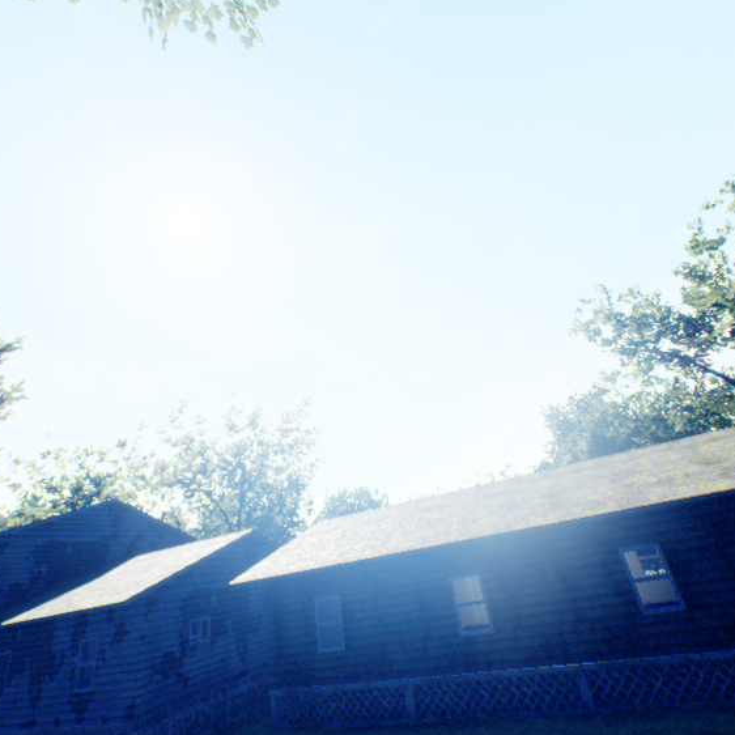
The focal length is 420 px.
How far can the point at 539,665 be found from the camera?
1175 centimetres

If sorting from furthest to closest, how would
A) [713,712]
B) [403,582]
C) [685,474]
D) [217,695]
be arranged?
[217,695], [403,582], [685,474], [713,712]

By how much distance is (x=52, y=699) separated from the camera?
620 inches

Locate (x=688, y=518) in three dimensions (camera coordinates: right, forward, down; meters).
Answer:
(8.72, 11.29, 4.08)

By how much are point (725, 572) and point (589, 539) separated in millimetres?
3095

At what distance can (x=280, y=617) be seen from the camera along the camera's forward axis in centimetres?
1558

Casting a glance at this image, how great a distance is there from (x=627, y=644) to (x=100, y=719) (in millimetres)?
16572

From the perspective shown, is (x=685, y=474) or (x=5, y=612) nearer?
(x=685, y=474)

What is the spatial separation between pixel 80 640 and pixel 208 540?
583 centimetres

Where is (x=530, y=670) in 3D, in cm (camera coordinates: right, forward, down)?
(449, 1172, 829)

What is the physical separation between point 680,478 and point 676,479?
128 millimetres

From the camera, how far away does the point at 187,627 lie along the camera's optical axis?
1657 cm

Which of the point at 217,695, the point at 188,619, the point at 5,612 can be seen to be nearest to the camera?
the point at 217,695

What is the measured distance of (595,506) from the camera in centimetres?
1168

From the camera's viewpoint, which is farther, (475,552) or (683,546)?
(475,552)

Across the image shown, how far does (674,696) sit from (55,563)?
86.3 ft

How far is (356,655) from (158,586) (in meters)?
7.38

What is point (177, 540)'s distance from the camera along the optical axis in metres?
29.2

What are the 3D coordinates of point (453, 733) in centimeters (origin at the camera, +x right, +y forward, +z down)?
(230, 1145, 967)

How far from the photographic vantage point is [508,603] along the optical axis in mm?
12553

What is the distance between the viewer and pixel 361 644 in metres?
14.0

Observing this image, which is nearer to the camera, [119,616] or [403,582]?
[403,582]

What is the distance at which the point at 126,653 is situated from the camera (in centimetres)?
1499
